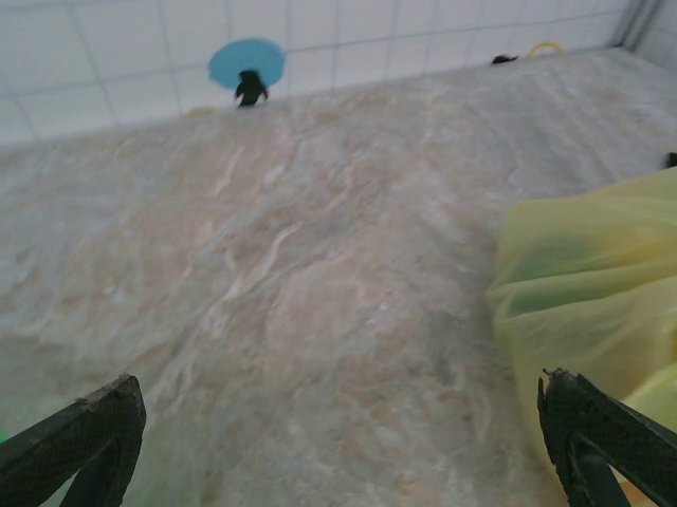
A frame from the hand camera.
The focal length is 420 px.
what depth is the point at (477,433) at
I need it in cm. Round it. 23 centimeters
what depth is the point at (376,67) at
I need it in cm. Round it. 54 centimeters
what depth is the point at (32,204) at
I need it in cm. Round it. 34 centimeters
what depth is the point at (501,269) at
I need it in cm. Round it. 27 centimeters
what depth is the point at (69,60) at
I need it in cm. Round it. 40 centimeters
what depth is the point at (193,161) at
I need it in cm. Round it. 39 centimeters
